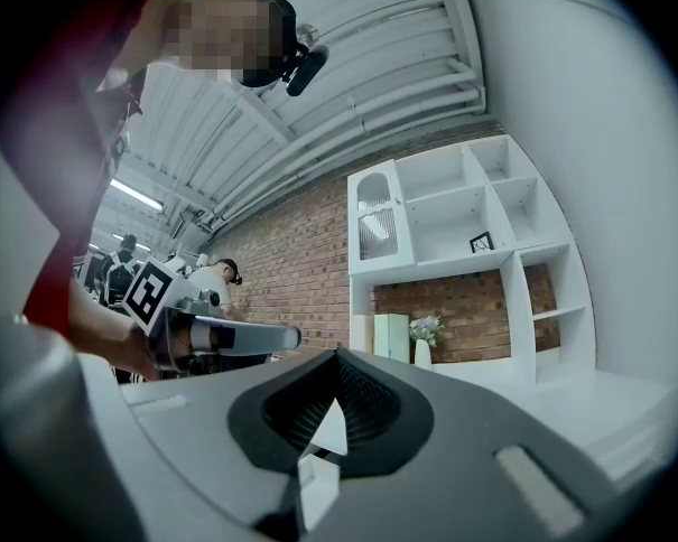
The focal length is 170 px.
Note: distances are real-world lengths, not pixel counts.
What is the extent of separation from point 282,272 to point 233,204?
59.15 inches

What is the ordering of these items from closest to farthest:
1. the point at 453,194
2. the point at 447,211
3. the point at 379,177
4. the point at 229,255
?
the point at 453,194 → the point at 447,211 → the point at 379,177 → the point at 229,255

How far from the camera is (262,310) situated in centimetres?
153.3

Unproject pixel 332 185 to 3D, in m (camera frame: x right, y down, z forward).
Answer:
(-0.066, -0.831, 1.539)

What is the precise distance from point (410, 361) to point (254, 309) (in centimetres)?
148.2

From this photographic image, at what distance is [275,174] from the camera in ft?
5.450

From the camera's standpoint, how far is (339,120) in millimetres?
1086

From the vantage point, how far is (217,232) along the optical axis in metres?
2.897

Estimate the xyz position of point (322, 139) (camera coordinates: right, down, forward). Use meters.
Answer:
(-0.170, -1.318, 1.442)

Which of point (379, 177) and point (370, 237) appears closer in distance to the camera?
point (370, 237)

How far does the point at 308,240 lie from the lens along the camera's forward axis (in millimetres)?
1473

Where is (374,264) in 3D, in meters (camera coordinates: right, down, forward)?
(0.157, -0.027, 0.734)

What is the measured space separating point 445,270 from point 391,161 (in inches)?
26.11

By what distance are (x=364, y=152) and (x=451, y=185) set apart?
929 mm

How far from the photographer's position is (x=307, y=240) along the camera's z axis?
4.849 ft

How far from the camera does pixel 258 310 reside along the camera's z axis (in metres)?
1.569

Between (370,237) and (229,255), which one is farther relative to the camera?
(229,255)

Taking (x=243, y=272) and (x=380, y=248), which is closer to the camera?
(x=380, y=248)

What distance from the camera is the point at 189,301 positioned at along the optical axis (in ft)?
0.463

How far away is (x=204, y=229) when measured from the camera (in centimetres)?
271.5

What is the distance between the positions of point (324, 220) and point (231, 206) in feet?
5.507

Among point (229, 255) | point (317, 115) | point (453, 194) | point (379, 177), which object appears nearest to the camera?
point (453, 194)

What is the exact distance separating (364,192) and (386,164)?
0.215 metres
